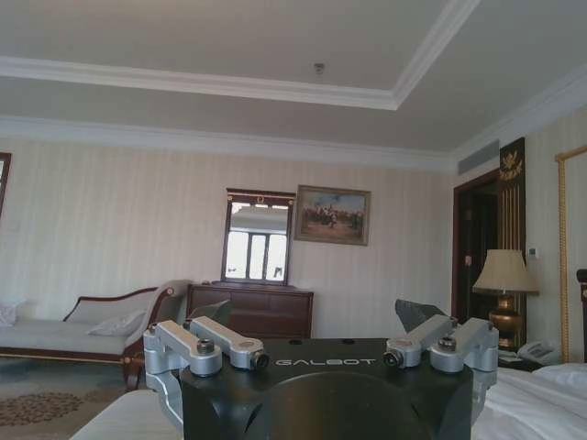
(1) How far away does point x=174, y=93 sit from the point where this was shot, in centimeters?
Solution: 304.6 centimeters
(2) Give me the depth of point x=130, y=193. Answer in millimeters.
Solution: 3824 millimeters
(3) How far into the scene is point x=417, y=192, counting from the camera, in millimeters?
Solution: 4017 millimeters
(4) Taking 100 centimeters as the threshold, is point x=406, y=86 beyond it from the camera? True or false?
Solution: true
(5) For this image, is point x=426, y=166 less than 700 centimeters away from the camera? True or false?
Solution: true
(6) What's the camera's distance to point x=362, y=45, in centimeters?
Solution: 244.7 centimeters
